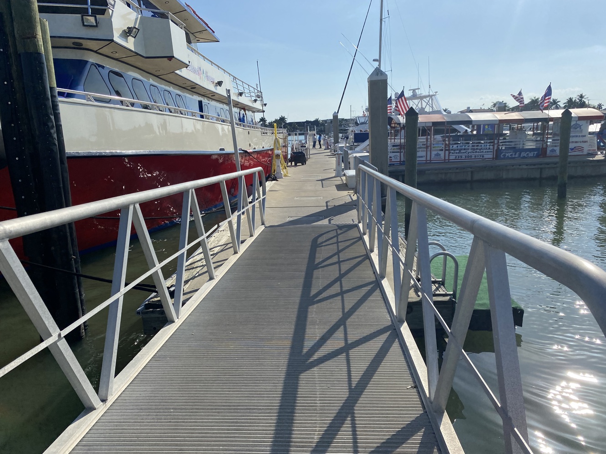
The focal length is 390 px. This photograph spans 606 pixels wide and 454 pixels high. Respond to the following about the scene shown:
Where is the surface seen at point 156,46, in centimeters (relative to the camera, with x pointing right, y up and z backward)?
(-382, 471, -1020)

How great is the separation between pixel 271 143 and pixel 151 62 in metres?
10.8

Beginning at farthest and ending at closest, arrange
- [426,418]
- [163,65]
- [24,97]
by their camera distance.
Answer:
[163,65] > [24,97] > [426,418]

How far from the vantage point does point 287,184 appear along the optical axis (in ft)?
48.2

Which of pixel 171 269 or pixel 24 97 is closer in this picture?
pixel 24 97

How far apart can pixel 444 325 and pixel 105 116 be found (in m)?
7.77

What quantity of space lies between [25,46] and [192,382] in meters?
3.77

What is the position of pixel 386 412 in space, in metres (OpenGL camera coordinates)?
(0.47, -1.04, -2.20)

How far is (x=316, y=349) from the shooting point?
9.55ft

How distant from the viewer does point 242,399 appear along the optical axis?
2.37 m

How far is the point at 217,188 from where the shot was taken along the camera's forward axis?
12.4 meters

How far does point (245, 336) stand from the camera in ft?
10.4

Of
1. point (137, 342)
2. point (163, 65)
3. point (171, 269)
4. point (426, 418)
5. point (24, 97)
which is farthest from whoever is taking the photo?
point (163, 65)

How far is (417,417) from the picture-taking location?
2.13 meters

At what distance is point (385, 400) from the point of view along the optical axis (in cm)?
229

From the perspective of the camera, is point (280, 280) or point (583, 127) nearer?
point (280, 280)

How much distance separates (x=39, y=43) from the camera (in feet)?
13.1

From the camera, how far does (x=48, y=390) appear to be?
410cm

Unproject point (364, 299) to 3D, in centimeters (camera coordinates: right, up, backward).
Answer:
(60, -71, -379)

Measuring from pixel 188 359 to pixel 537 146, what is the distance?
2702 centimetres

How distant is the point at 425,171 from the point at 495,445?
18.8 m

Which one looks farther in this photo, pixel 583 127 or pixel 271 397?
pixel 583 127

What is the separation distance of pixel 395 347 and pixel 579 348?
3903mm
